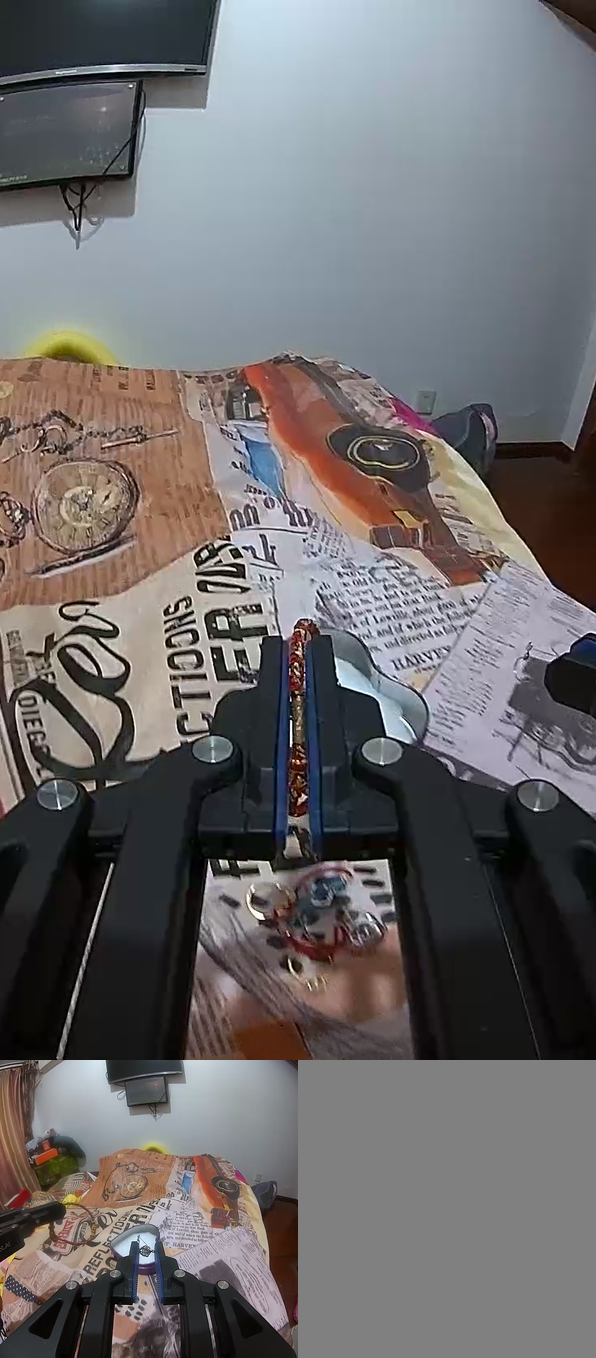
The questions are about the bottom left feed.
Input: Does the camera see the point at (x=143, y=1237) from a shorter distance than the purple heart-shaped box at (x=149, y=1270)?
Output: No
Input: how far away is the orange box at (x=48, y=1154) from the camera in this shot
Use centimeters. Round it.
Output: 118 centimeters
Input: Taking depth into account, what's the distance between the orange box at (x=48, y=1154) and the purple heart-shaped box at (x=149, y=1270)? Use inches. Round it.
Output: 64 inches
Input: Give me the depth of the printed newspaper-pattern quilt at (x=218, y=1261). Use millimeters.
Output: 230 millimeters
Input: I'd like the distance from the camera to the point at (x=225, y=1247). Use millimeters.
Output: 256 millimeters
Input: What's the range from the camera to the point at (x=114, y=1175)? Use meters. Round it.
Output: 0.65 meters
